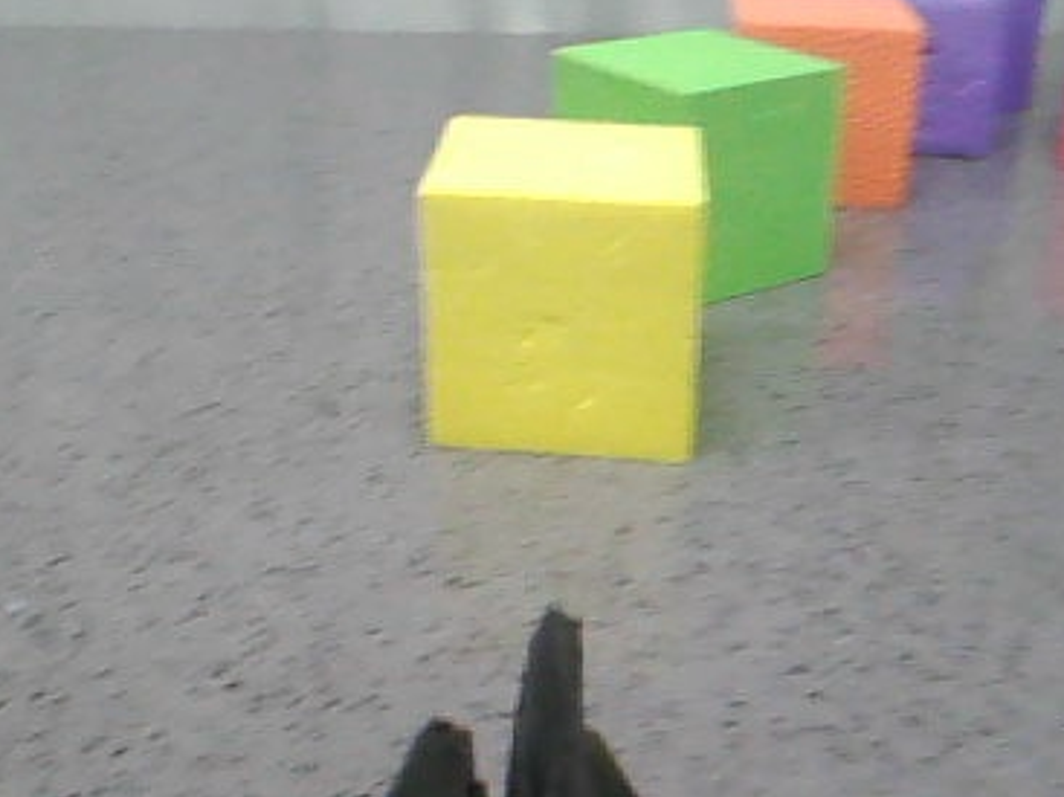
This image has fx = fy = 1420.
(1) If the yellow cube at pixel (563, 230) tows the big orange cube at pixel (874, 33) behind it, which way is the pair heading in the image, left or right?
Solution: left
(2) If I push the big orange cube at pixel (874, 33) from its left side, will it move away from the centre or toward the centre of the photo?
Solution: away from the centre
(3) If you swept your eyes up from the bottom edge of the picture, which of the big orange cube at pixel (874, 33) or the yellow cube at pixel (563, 230) would you come to first?
Solution: the yellow cube
(4) Would a depth camera at this viewpoint give the yellow cube at pixel (563, 230) a lesser depth reading than the big orange cube at pixel (874, 33)?
Solution: yes
